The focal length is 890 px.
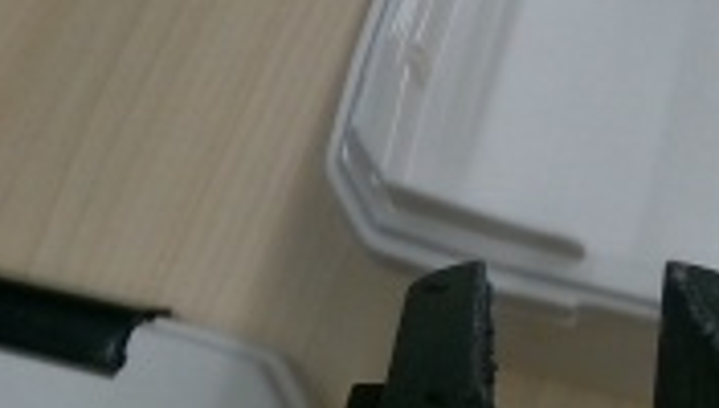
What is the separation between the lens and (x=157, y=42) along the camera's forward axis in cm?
35.4

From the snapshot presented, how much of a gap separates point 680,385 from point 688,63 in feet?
0.714

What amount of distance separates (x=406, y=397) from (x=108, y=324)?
21.7cm

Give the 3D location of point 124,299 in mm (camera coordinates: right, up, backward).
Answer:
(-78, -33, -314)

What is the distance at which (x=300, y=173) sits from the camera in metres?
0.319

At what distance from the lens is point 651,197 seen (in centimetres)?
27.2

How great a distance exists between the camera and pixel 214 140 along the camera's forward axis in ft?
1.087

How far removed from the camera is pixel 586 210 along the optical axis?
27.3 centimetres

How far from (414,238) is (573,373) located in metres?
0.100

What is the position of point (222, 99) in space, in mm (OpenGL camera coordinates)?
(-48, 37, -338)

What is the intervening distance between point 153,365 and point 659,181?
0.165 m

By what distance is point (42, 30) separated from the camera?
364 mm

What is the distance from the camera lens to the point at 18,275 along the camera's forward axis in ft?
1.067

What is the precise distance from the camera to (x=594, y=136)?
28.2cm

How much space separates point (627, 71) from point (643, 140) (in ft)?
0.084

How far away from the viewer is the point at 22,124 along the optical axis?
349 millimetres

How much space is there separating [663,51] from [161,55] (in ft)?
0.604

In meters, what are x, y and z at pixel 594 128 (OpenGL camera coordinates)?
(0.077, 0.025, -0.283)
